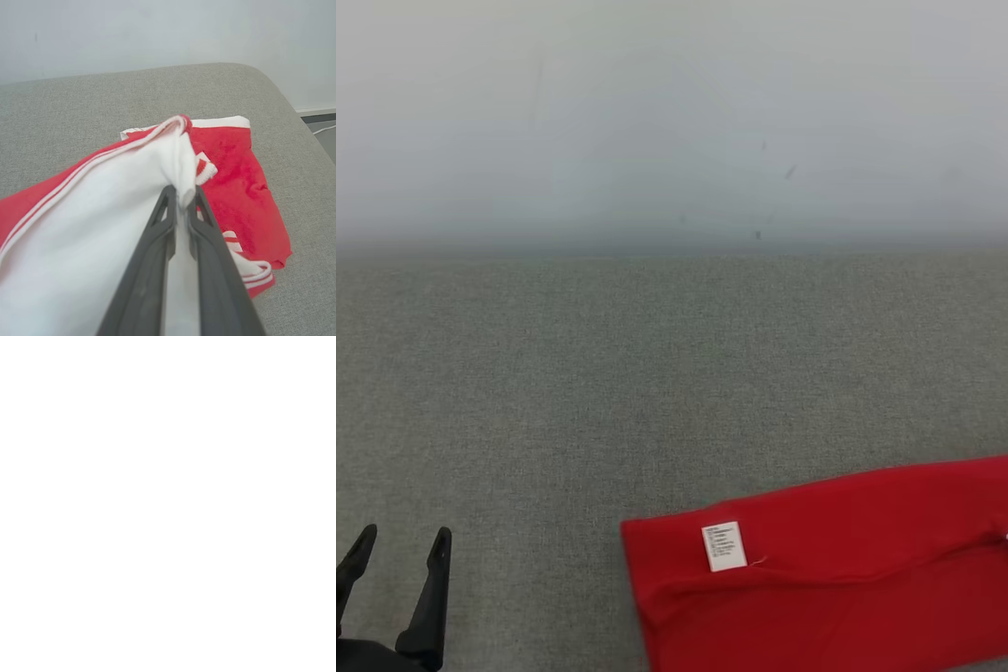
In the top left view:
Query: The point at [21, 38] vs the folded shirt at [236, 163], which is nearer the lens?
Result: Between the point at [21, 38] and the folded shirt at [236, 163], the one closer to the camera is the folded shirt at [236, 163].
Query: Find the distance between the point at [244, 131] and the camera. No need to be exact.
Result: Measured from the camera, the point at [244, 131] is 24cm away.
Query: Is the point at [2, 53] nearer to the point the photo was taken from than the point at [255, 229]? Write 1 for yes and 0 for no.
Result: 0
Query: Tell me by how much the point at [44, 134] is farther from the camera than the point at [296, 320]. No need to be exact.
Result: Seen from the camera, the point at [44, 134] lies further off than the point at [296, 320] by about 12cm.
